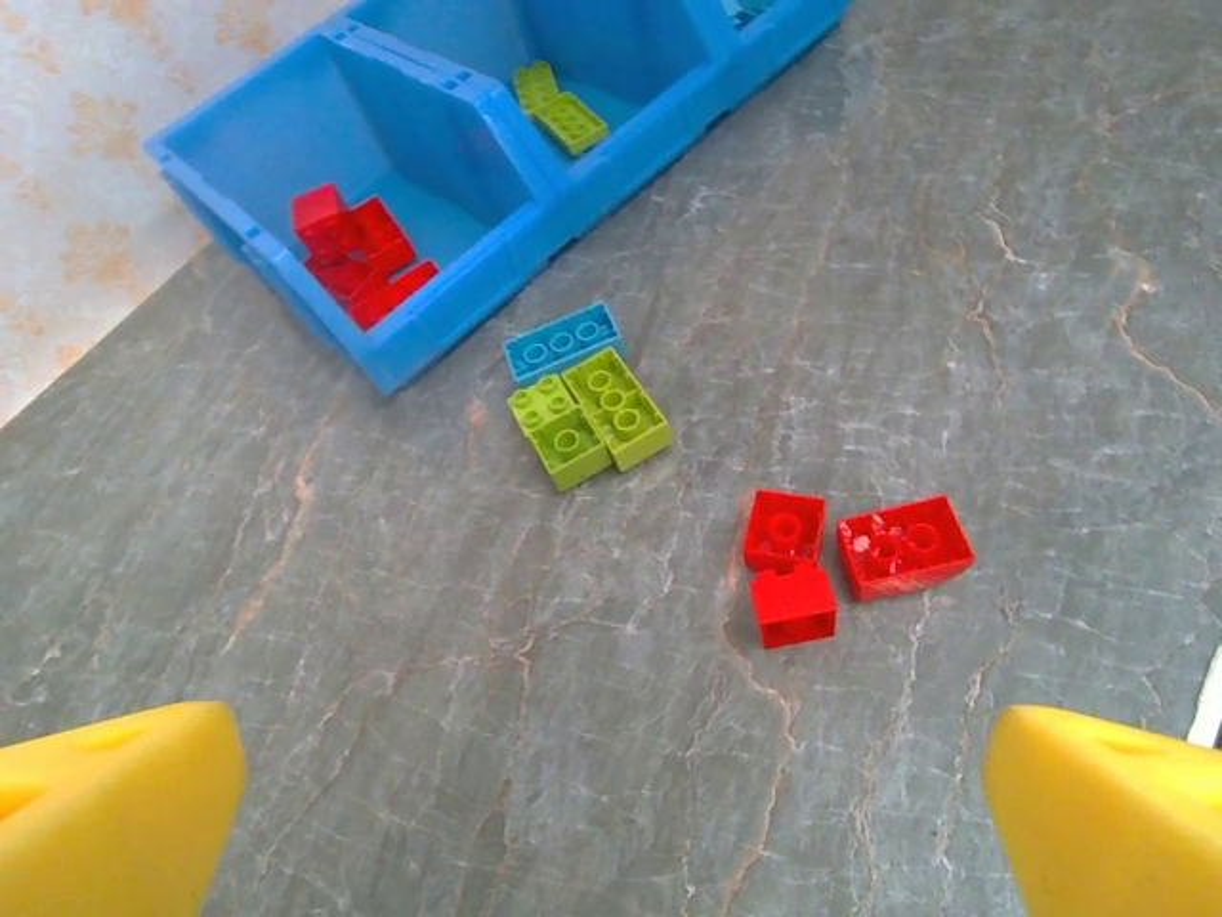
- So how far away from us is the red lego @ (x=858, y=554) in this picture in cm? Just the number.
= 32.1
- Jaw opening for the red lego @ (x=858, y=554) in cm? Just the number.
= 3.5
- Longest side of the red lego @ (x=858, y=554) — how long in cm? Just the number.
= 5.1
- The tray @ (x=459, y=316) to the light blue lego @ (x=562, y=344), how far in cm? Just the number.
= 6.5
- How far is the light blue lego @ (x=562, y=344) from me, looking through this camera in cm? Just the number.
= 43.0
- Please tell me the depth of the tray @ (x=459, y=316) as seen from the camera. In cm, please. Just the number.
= 44.2
